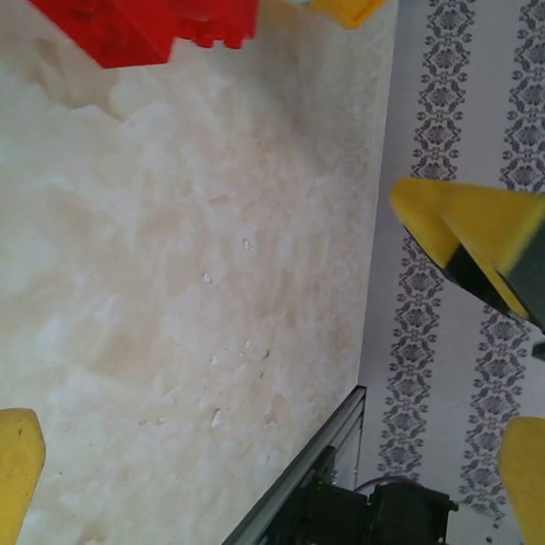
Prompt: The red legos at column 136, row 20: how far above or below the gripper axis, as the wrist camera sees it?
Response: up by 0.079 metres

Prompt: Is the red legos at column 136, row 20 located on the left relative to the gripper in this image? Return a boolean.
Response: true

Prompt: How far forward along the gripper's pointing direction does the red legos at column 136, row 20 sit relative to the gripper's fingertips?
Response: 0.098 metres

